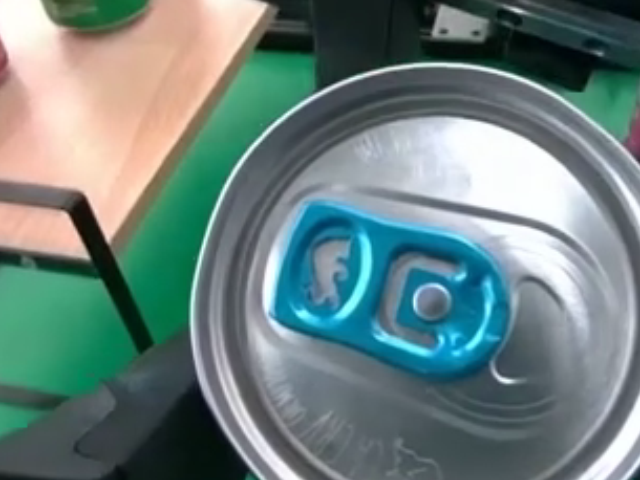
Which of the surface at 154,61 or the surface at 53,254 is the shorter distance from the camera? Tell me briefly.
Looks like the surface at 53,254.
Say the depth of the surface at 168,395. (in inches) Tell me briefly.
Looks like 2.9 inches.
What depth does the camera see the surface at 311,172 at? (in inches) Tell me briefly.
3.5 inches or so.
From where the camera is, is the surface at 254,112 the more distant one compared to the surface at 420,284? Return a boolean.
True
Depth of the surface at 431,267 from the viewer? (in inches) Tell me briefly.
It's 3.2 inches away.
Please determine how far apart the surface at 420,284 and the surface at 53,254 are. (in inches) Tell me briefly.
Approximately 9.6 inches.
